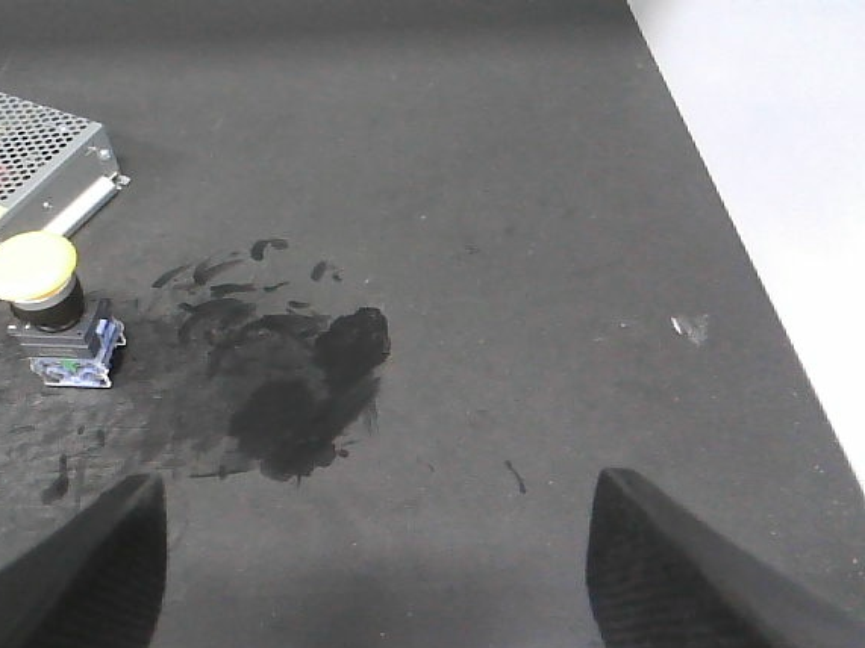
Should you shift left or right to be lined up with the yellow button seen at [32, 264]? left
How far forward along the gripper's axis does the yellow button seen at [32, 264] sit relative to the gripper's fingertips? 21.2 centimeters
